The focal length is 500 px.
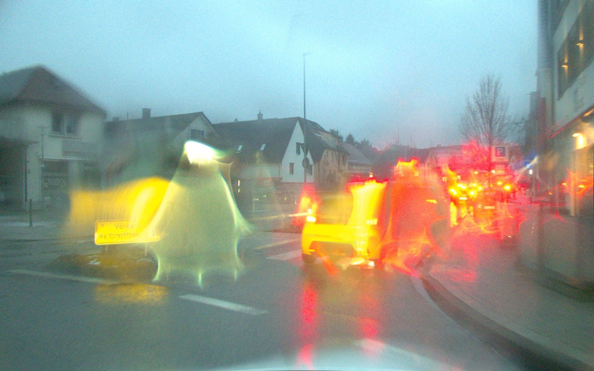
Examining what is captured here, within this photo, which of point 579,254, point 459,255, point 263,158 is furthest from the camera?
point 263,158

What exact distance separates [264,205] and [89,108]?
14.5 metres

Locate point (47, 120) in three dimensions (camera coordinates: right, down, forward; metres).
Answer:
(-16.14, -3.77, 31.67)

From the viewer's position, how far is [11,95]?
3208cm

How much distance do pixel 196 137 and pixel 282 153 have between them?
14655 mm

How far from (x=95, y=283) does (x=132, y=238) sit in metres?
1.05

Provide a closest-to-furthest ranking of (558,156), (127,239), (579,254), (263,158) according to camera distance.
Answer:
1. (579,254)
2. (127,239)
3. (558,156)
4. (263,158)

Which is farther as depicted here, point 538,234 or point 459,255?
point 459,255

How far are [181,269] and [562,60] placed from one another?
1664cm

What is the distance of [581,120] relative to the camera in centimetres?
1416

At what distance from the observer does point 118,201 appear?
35799 millimetres

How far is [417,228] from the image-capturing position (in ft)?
69.1

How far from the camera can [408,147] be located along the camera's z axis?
56.4 meters

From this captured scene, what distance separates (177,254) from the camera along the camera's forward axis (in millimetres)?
10167

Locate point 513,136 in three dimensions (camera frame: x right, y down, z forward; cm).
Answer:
(1052, -217, 2480)

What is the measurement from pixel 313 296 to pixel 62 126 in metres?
28.5

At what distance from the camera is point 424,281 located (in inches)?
334

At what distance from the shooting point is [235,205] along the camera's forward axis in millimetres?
30642

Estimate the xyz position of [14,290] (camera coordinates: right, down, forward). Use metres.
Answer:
(-4.20, 1.50, 7.29)

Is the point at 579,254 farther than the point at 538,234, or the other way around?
the point at 538,234

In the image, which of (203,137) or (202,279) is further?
(203,137)

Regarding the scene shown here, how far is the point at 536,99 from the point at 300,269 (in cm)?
1931

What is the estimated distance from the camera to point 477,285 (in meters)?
7.73
